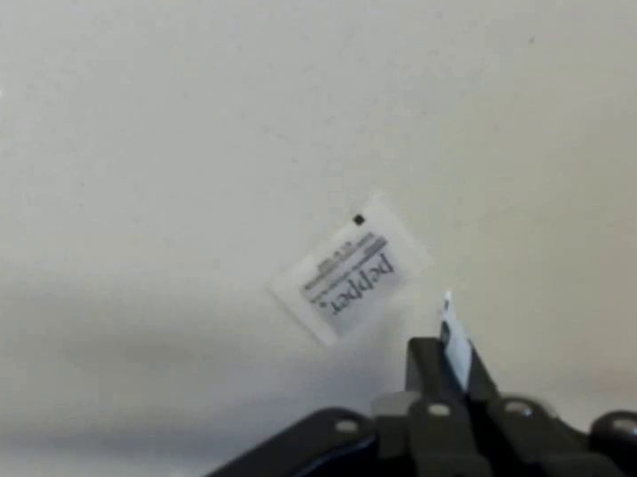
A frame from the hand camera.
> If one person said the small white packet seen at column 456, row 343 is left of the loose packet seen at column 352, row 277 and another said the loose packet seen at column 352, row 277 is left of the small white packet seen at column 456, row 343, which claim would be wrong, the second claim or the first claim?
the first claim
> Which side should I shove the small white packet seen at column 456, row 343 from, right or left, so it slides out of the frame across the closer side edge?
left
